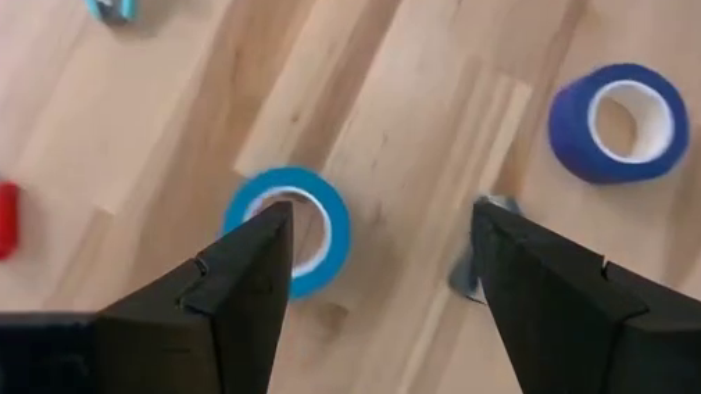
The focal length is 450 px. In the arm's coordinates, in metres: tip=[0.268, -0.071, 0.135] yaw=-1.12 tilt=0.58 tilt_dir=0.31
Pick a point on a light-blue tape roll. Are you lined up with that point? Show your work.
Light-blue tape roll: at (336, 232)
Spot straight below the gripper: (345, 242)
Error right in the image ≈ -0.005 m
Error up in the image ≈ 0.004 m
Image right, in the arm's axes = (cos(yaw), sin(yaw)) = (cos(-1.12), sin(-1.12)) = (0.436, -0.900)
Image up, in the arm's axes = (-sin(yaw), cos(yaw)) = (0.900, 0.436)
Move = error right * image right + error up * image up = -0.005 * (0.436, -0.900) + 0.004 * (0.900, 0.436) = (0.001, 0.006) m
Target = tip + move = (0.268, -0.071) + (0.001, 0.006) = (0.269, -0.065) m
Length of the move = sqrt(0.001^2 + 0.006^2) = 0.006 m
Lined up (within 0.02 m)? 0.006 < 0.02, so yes
